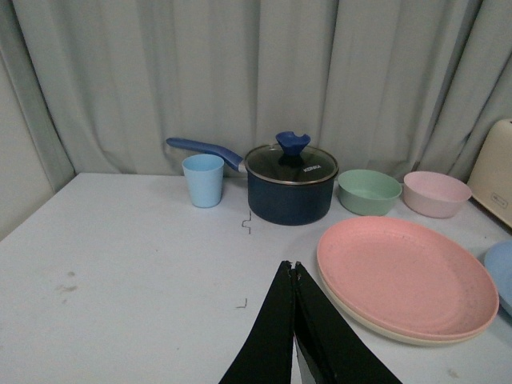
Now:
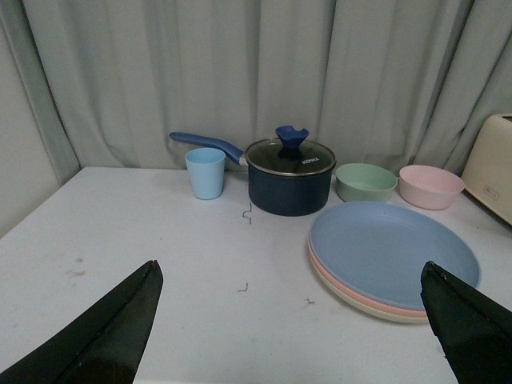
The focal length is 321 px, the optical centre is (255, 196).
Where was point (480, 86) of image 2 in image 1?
[487, 90]
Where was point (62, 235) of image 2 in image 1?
[54, 246]
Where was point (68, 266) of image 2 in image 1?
[59, 280]
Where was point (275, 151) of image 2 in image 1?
[275, 158]
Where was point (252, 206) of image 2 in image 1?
[251, 215]
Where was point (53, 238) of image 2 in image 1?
[44, 249]
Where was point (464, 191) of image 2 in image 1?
[471, 199]
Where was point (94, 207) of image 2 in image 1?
[88, 216]
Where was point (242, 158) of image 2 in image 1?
[241, 165]
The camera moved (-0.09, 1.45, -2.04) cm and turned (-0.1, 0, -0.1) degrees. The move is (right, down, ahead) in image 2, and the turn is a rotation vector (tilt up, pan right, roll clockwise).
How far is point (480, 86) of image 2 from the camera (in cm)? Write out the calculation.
Match in image 1: (487, 90)
Lens distortion: small
Corrected for the turn = (487, 90) rotated by (0.1, 0, 0.1) degrees = (487, 90)
Parallax in x = 487 - 480 = 7 px, too small to triangulate
Estimated depth ≈ 58.6 cm
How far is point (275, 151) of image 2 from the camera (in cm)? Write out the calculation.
Match in image 1: (275, 158)
Lens distortion: small
Corrected for the turn = (275, 158) rotated by (0.1, 0, 0.1) degrees = (275, 157)
Parallax in y = 157 - 151 = 6 px, too small to triangulate
Estimated depth ≈ 59.8 cm
